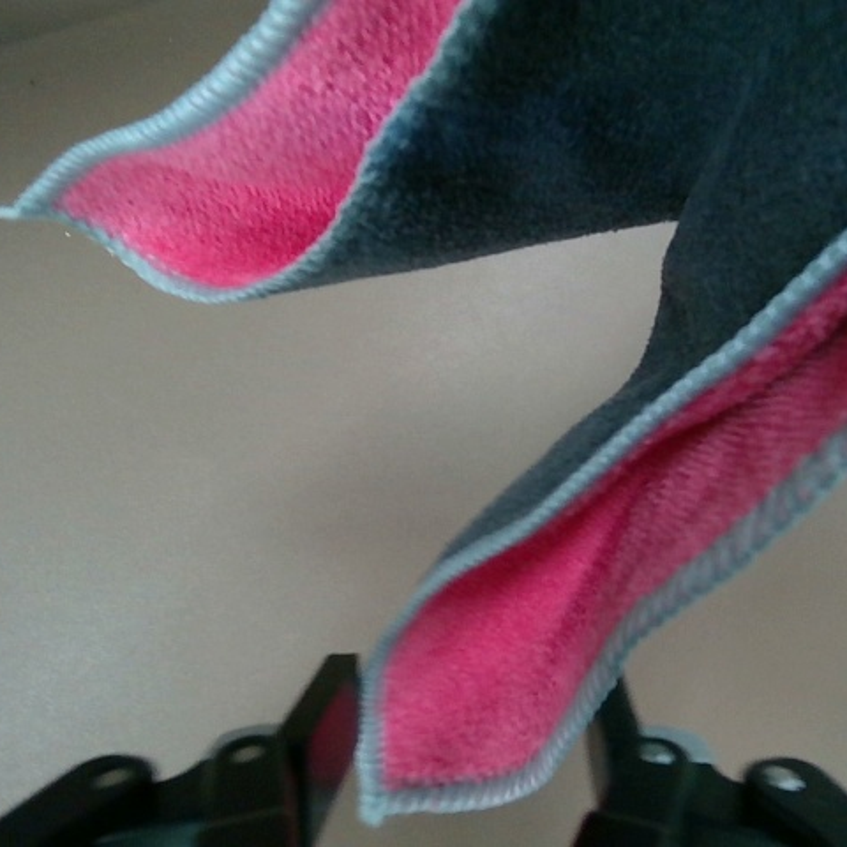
The off-center distance of the towel at [494, 708] from the gripper centerline is 0.6 centimetres to the right.
